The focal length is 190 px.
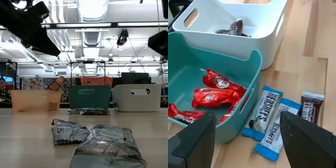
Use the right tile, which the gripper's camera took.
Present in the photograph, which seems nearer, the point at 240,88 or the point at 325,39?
the point at 240,88

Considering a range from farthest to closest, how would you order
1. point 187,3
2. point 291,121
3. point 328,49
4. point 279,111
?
point 187,3 > point 328,49 > point 279,111 > point 291,121

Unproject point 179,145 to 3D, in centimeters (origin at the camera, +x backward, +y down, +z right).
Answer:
(-6.3, 2.2, -2.5)

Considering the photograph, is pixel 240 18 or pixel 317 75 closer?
pixel 317 75

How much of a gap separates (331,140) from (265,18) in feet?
1.188

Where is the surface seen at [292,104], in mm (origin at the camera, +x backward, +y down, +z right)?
(-290, 31, 60)

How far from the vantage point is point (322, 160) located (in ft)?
0.224

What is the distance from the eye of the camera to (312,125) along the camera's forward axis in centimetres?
8.8

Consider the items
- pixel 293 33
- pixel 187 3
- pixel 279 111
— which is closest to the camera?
pixel 279 111

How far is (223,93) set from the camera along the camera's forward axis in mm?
291

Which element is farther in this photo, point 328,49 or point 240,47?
point 328,49

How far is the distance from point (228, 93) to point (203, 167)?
21.5 centimetres

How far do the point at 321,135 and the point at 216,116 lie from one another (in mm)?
236

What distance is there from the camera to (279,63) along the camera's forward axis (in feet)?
1.179

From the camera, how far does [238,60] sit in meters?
0.306

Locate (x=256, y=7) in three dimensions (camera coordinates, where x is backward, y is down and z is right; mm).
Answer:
(-392, -158, 9)

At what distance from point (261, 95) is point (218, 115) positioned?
7.5 cm

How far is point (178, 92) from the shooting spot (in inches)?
13.39

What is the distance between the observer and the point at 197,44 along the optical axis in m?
0.334

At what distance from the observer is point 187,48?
0.346 m

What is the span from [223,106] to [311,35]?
234mm

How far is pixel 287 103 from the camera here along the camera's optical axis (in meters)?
0.291

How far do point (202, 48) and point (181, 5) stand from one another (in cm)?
26.2
